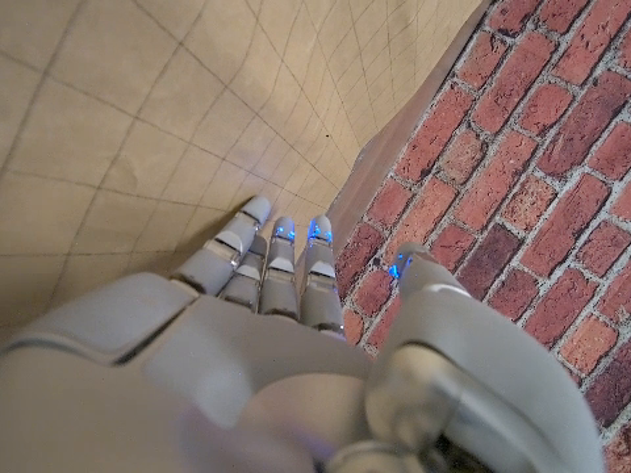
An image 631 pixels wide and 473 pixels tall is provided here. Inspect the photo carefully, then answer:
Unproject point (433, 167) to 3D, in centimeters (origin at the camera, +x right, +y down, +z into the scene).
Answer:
(23.4, -12.6, 59.1)

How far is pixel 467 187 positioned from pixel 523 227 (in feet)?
0.383

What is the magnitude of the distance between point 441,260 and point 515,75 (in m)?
0.349

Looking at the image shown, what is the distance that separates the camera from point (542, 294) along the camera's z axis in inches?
20.32

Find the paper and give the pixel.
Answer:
[30,132]

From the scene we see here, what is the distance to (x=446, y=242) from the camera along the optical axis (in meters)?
0.570

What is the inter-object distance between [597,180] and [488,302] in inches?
10.24

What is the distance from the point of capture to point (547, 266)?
0.518 m

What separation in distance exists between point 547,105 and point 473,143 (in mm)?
131

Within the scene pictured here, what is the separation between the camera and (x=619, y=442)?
1.533ft

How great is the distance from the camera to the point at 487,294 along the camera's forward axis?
0.541 m

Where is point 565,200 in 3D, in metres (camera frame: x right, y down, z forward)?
(0.436, -0.057, 0.519)

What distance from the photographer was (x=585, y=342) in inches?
19.34

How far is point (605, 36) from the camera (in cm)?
53.1

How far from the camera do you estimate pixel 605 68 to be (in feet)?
1.721
